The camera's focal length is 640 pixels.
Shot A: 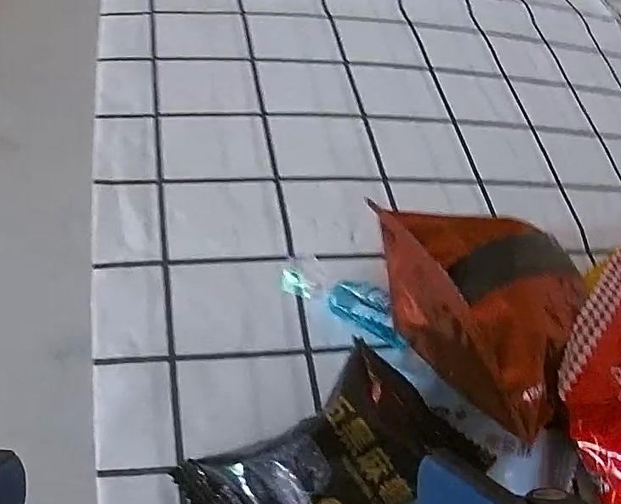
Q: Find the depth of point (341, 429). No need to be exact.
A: 7 in
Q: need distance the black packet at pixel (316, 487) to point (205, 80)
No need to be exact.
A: 8 in
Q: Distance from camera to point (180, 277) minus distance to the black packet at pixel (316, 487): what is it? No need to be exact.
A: 2 in
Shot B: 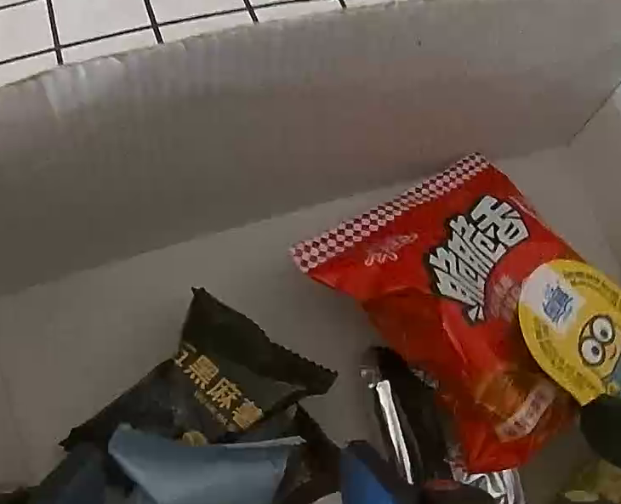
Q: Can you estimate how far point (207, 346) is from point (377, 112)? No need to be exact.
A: 4 in
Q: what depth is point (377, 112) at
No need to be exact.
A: 8 in
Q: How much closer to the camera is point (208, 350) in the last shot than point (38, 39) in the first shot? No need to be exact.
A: 4 in
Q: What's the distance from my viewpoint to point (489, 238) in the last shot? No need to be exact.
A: 9 in
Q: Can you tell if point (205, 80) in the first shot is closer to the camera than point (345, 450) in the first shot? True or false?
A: false
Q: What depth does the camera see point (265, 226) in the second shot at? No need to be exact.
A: 10 in
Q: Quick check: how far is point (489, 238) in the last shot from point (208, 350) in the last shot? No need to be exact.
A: 4 in
